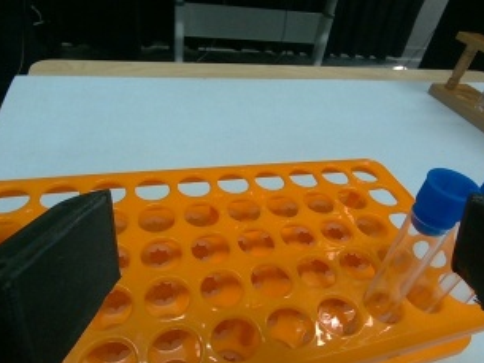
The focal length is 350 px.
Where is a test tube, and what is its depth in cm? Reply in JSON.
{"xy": [435, 213], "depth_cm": 10.5}
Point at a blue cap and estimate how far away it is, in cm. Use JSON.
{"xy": [446, 187], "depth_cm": 10.7}
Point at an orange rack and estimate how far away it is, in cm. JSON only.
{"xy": [256, 241], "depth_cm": 17.2}
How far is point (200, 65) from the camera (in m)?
0.499
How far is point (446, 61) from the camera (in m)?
1.460
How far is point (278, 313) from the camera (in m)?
0.143
